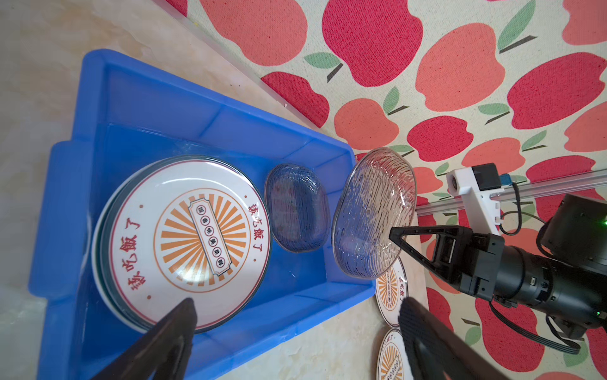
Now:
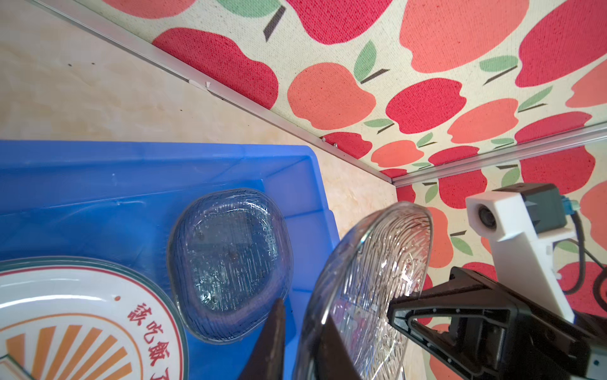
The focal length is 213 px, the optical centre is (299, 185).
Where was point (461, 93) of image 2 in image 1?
[467, 129]
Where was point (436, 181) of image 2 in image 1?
[456, 213]
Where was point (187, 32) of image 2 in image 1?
[282, 74]
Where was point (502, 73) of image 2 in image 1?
[499, 116]
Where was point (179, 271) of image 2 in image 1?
[270, 198]
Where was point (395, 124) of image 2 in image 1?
[415, 151]
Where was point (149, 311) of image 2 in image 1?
[257, 209]
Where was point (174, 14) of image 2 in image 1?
[279, 64]
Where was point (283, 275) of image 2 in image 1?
[322, 231]
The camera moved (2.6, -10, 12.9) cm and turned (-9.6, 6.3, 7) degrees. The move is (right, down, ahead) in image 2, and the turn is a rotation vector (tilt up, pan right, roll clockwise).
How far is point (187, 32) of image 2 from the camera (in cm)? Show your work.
In image 1: (282, 74)
Lens distortion: small, but non-square pixels can throw off triangulation
Depth by eye ≈ 25.6 cm
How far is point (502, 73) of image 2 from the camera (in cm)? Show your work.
In image 1: (499, 116)
Lens distortion: small, but non-square pixels can throw off triangulation
Depth by eye ≈ 36.7 cm
